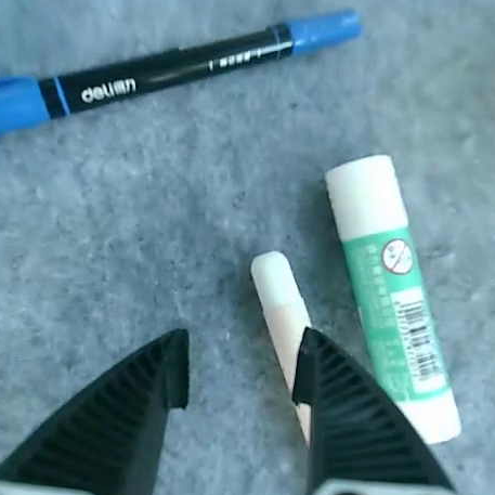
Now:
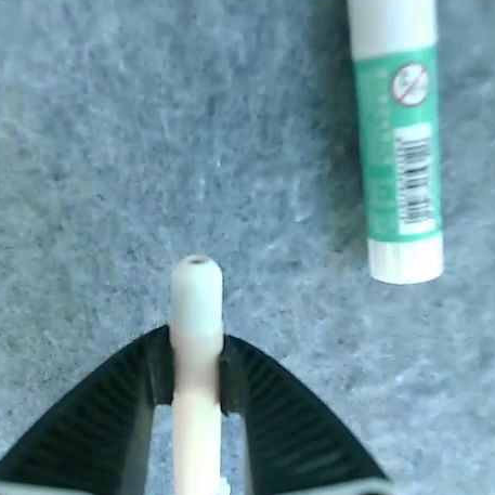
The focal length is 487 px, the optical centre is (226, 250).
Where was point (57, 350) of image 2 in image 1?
out of view
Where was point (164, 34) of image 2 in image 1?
[176, 228]
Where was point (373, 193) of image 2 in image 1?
[381, 354]
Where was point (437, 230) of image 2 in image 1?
[447, 385]
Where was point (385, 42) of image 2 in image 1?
[370, 224]
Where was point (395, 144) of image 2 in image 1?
[395, 307]
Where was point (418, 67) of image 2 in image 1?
[401, 243]
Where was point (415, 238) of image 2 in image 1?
[430, 395]
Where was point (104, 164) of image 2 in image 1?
[119, 346]
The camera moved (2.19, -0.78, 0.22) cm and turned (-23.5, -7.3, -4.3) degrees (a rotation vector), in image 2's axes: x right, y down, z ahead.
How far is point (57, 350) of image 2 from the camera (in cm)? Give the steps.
Match in image 1: out of view, so can't triangulate
Depth by eye ≈ 15.1 cm
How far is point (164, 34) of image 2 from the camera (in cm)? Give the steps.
Match in image 1: (176, 228)
Lens distortion: small
Without the rotation = (176, 228) rotated by (23.5, 7.3, 4.3) degrees = (247, 10)
Disparity in x = 247 − 164 = 83 px
Pixels from centre = 247 − 226 = 21 px
Depth = (focal length × move right − pixels from centre × move ahead) ÷ disparity = (487 × 2.19 − 21 × 0.22) ÷ 83 = (1066.53 − 4.62) ÷ 83 = 1061.91 ÷ 83 = 12.8 cm
